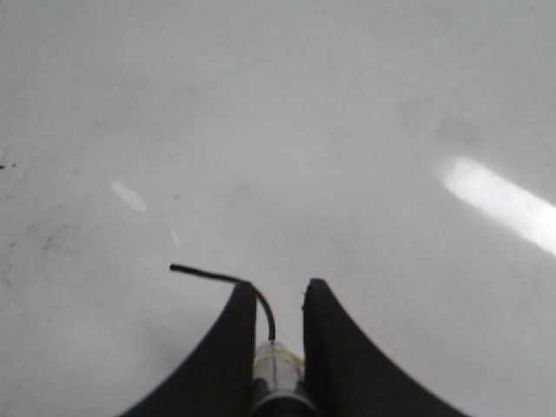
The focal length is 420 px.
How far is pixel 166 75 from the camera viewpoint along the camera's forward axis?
0.841ft

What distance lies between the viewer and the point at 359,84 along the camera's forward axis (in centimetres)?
23.2

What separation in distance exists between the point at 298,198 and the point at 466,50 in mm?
118

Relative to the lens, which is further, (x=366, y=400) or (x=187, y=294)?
(x=187, y=294)

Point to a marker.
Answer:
(275, 368)

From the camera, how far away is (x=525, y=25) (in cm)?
22.4

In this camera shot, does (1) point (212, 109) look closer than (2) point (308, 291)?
No

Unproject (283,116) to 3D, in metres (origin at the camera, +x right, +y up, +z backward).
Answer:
(0.001, 0.046, -0.234)

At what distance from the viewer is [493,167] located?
20.5cm

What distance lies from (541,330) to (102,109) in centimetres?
25.5

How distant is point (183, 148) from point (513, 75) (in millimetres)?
177

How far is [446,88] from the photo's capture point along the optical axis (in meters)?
0.22

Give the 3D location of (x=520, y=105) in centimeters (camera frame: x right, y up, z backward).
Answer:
(11.8, 4.6, -21.2)

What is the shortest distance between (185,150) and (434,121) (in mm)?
134

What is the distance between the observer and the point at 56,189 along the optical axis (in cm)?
24.6

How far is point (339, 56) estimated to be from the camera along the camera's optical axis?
0.24 meters

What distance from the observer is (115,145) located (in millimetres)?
248

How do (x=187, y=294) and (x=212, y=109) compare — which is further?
(x=212, y=109)
